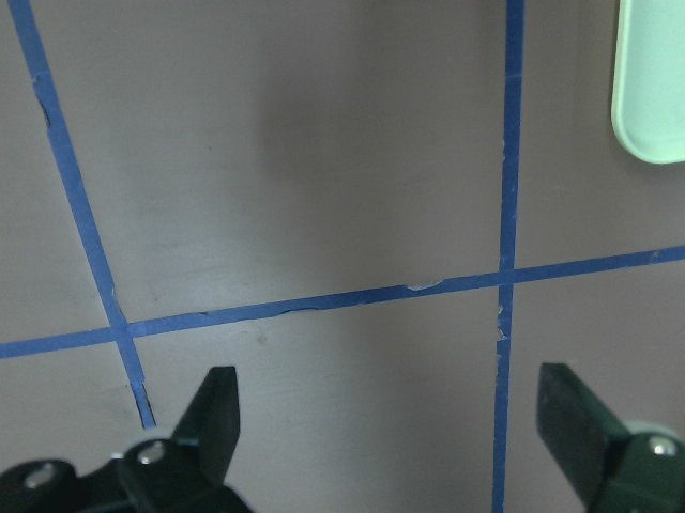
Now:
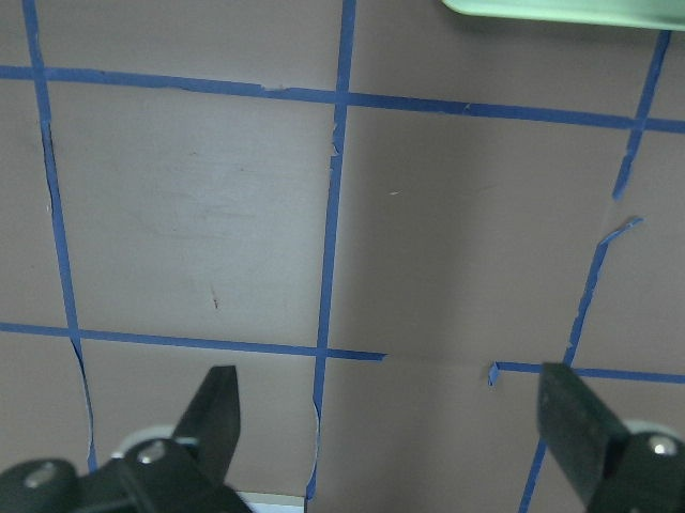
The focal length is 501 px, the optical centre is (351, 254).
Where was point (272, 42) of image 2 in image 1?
[418, 235]
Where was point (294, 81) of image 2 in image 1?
[448, 272]
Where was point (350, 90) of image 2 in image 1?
[516, 267]
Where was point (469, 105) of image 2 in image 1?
[656, 252]
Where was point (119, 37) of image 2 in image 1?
[223, 270]
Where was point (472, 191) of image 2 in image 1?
[661, 340]
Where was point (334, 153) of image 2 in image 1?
[500, 337]
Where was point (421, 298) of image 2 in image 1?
hidden
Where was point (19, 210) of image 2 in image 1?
hidden
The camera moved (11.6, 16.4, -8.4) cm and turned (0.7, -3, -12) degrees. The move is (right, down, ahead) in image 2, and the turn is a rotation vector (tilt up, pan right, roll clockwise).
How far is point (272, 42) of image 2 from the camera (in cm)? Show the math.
Same point in image 1: (418, 235)
Lens distortion: small
Without the rotation = (418, 235) rotated by (-0.7, 3, 12) degrees = (447, 258)
Parallax in y = 258 − 42 = 216 px
Pixels from centre = 258 − 254 = 4 px
Depth = (focal length × move down − pixels from centre × move ahead) ÷ parallax = (501 × 16.4 − 4 × (-8.4)) ÷ 216 = (8216.4 − (-33.6)) ÷ 216 = 8250 ÷ 216 = 38.2 cm
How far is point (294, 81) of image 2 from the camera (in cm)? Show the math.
Same point in image 1: (448, 272)
Lens distortion: small
Without the rotation = (448, 272) rotated by (-0.7, 3, 12) degrees = (469, 301)
Parallax in y = 301 − 81 = 220 px
Pixels from centre = 301 − 254 = 47 px
Depth = (focal length × move down − pixels from centre × move ahead) ÷ parallax = (501 × 16.4 − 47 × (-8.4)) ÷ 220 = (8216.4 − (-394.8)) ÷ 220 = 8611.2 ÷ 220 = 39.1 cm
